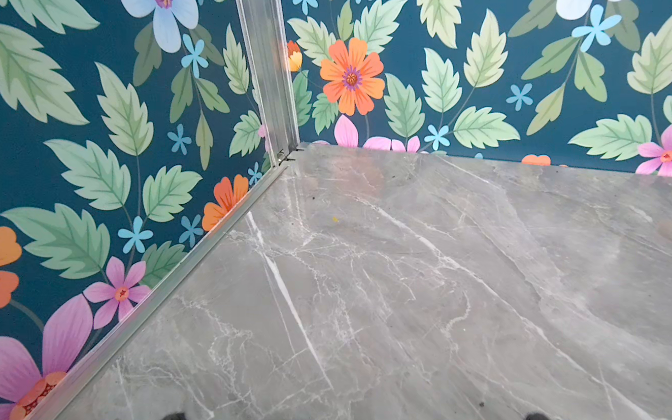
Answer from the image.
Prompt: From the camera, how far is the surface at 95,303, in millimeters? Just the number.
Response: 301

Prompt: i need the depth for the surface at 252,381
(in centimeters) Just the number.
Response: 21

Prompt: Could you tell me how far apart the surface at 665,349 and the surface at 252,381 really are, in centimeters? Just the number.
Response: 26

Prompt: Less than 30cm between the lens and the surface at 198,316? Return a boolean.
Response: true

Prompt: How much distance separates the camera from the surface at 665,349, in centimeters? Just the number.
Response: 19

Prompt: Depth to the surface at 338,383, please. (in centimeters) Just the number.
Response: 20

